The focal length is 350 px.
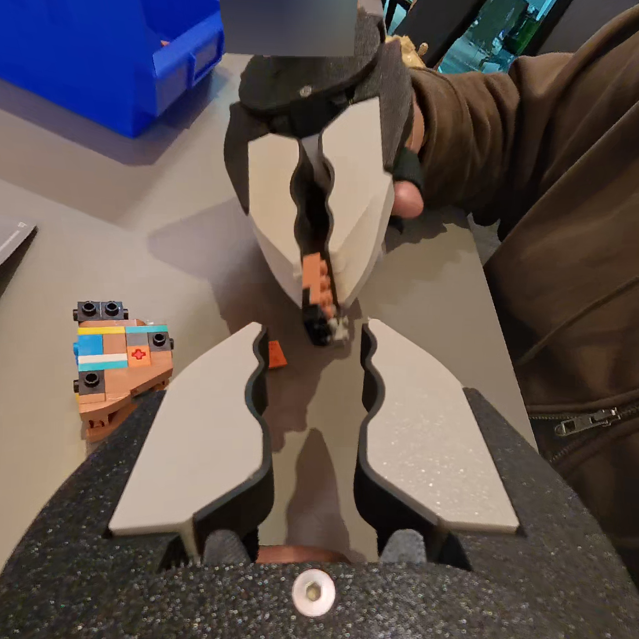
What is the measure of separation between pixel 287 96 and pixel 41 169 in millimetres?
159

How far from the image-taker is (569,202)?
0.28 metres

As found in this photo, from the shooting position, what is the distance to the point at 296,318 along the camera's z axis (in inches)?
9.12

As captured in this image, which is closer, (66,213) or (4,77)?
(66,213)

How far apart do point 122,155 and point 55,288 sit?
0.414ft

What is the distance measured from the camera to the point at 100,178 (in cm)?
23.7

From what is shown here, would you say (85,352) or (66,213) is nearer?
(85,352)

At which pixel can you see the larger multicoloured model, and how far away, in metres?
(118, 359), 0.136 metres

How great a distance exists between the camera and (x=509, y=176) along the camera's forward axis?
0.36 m

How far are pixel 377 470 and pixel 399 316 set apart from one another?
0.21 meters

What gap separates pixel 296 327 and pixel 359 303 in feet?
0.20

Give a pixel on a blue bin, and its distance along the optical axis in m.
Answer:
[55,20], 0.221 m

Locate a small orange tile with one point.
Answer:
(276,354)

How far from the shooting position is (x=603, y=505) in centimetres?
19.8

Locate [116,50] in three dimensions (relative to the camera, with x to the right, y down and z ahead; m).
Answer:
(-0.120, -0.158, 0.227)

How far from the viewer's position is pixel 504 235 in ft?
1.31

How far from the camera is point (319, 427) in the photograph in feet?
0.62

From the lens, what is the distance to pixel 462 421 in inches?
3.19

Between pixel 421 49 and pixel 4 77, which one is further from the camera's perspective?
pixel 421 49

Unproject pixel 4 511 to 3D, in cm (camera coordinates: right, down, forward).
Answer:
(-11.2, 6.9, 12.0)
